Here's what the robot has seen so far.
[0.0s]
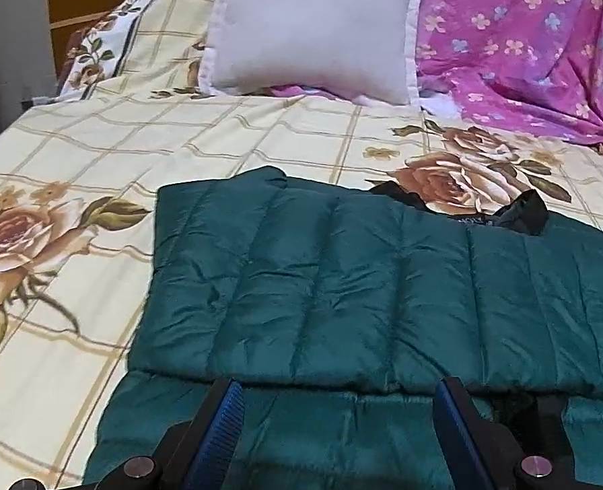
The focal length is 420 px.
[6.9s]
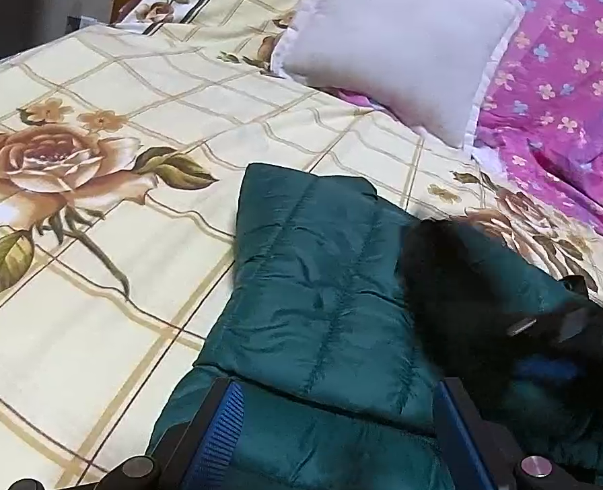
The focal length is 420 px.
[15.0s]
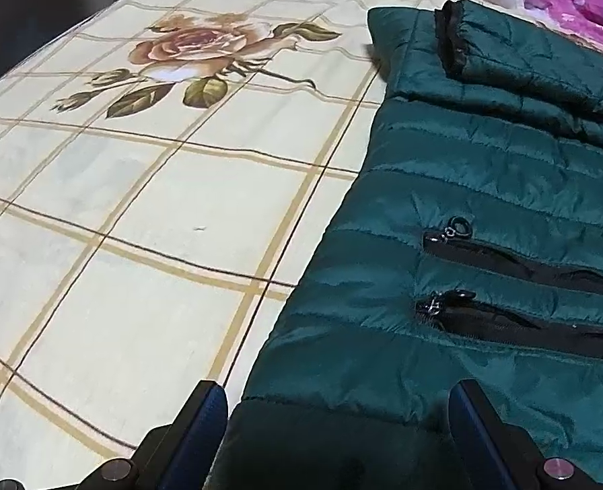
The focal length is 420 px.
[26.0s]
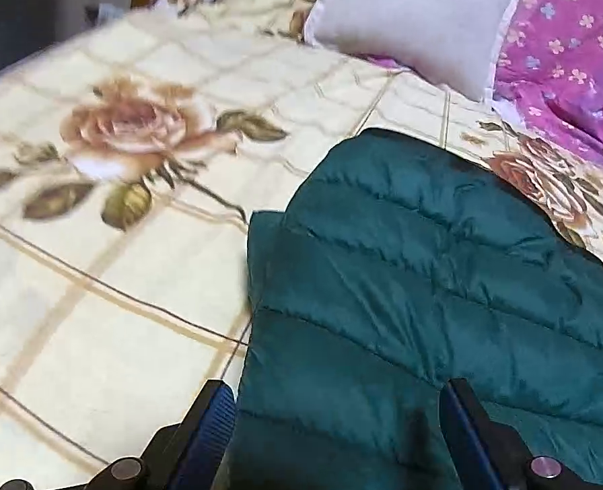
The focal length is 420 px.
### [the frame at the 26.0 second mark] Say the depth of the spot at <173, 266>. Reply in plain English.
Approximately 26.3 centimetres.

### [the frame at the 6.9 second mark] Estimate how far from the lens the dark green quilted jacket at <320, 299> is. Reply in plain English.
About 21.8 centimetres.

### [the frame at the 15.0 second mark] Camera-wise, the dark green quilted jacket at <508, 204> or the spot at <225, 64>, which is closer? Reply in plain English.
That would be the dark green quilted jacket at <508, 204>.

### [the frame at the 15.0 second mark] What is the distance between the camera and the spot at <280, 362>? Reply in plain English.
Its depth is about 14.6 centimetres.

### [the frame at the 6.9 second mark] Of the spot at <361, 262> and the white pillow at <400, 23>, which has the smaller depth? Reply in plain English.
The nearer one is the spot at <361, 262>.

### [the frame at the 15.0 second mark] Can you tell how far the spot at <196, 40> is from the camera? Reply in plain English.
Estimated at 42.8 centimetres.

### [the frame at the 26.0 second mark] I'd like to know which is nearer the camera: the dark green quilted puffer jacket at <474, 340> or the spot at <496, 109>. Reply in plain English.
That would be the dark green quilted puffer jacket at <474, 340>.

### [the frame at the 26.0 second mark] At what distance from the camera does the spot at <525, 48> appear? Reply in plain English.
Looks like 81.7 centimetres.

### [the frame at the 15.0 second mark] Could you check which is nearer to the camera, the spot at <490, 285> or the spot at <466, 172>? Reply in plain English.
The spot at <490, 285> is in front.

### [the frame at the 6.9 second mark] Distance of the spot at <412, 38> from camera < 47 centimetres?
no

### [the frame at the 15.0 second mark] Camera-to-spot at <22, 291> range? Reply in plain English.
Estimated at 20.0 centimetres.

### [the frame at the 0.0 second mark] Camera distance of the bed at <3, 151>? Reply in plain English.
Maybe 47.4 centimetres.

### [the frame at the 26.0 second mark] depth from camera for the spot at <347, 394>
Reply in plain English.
Approximately 13.0 centimetres.

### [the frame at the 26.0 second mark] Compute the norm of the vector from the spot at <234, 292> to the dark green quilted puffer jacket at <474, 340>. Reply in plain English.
I get 15.4 centimetres.

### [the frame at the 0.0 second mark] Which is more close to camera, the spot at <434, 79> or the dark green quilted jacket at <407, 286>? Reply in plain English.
I'd say the dark green quilted jacket at <407, 286>.

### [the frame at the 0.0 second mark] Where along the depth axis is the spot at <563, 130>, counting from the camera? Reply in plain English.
I'd estimate 75.6 centimetres.

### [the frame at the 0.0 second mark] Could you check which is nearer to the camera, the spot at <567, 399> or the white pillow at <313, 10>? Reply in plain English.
The spot at <567, 399>.

